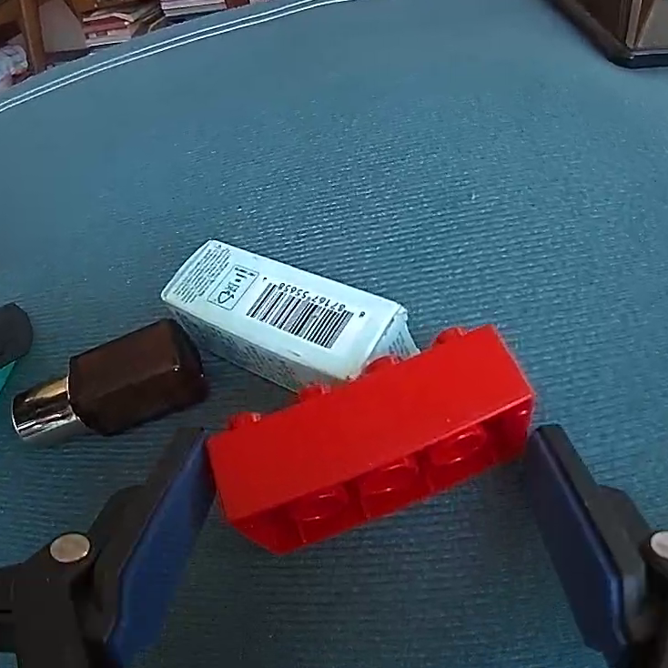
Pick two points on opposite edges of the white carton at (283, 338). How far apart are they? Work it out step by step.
Physical span ≈ 2.9 cm
Endpoints: (269, 380), (307, 271)
Span in pixels = sqrt((307 - 269)^2 + (380 - 271)^2) = 115 px
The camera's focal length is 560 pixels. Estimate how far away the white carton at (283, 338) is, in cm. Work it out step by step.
Depth = focal length * physical span / span in pixels = 560 * 2.9 / 115 = 14.1 cm
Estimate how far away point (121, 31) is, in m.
1.535
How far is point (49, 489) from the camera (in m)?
0.136
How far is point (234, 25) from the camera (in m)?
0.358
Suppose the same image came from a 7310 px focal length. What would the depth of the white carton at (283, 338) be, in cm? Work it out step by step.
Depth = focal length * physical span / span in pixels = 7310 * 2.9 / 115 = 184.3 cm
